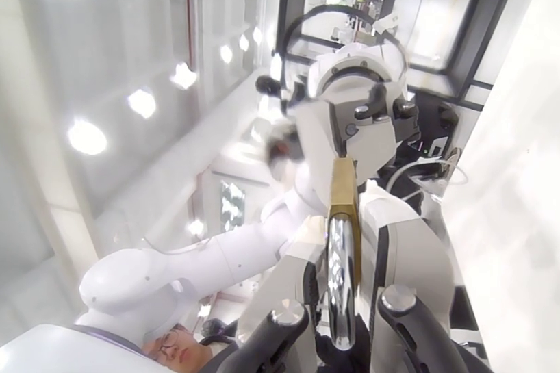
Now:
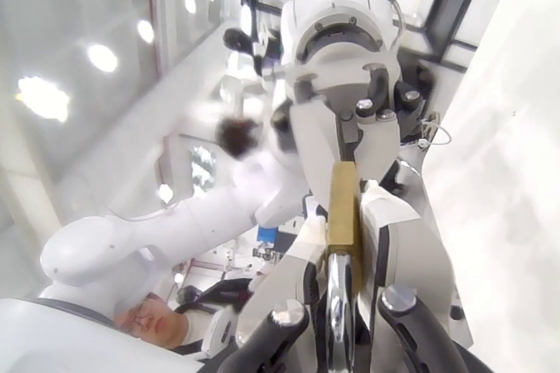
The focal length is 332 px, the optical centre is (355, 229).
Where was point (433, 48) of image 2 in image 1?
[453, 90]
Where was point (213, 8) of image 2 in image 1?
[247, 57]
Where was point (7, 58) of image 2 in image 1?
[58, 102]
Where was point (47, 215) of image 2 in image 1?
[85, 247]
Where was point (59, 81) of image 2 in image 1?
[102, 122]
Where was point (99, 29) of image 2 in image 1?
[142, 76]
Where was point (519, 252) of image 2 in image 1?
[537, 285]
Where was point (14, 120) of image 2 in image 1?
[61, 158]
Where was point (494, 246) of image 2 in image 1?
[513, 280]
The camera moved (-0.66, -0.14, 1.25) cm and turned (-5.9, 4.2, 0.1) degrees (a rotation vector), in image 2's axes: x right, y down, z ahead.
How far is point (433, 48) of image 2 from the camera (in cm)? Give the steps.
Match in image 1: (453, 90)
Lens distortion: small
With the camera's turn undone = (453, 90) rotated by (5.9, -4.2, -0.1) degrees = (431, 51)
Shift in y = 51 − 48 = 3 px, too small to triangulate
Depth by eye ≈ 119.0 cm
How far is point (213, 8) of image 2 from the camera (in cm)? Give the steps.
Match in image 1: (247, 57)
Lens distortion: too large to triangulate
Depth by eye ≈ 534.2 cm
